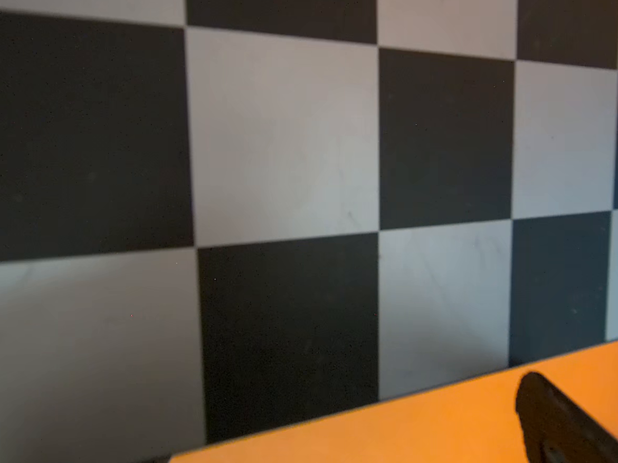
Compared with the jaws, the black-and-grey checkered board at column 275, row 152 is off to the left.
